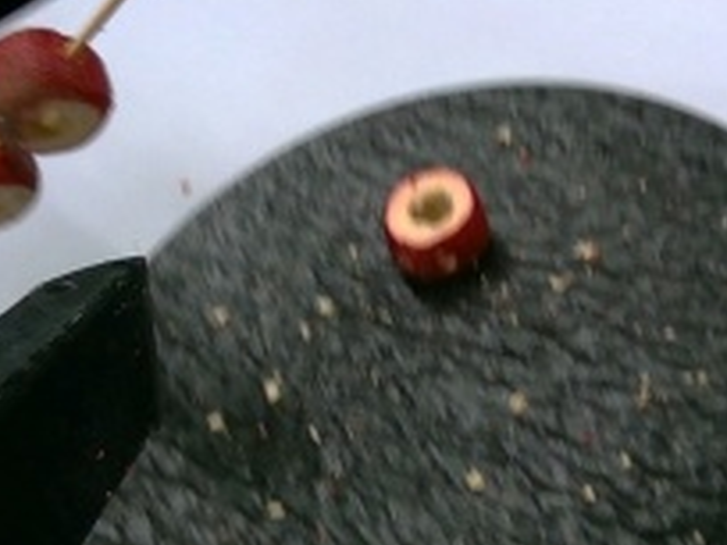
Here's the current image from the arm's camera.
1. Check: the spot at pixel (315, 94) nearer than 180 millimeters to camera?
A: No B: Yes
A
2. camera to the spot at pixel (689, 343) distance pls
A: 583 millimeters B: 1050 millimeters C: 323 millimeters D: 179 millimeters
D
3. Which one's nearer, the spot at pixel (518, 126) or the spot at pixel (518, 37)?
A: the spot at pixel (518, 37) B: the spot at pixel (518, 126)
B
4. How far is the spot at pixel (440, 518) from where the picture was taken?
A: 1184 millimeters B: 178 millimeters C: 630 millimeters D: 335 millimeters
B
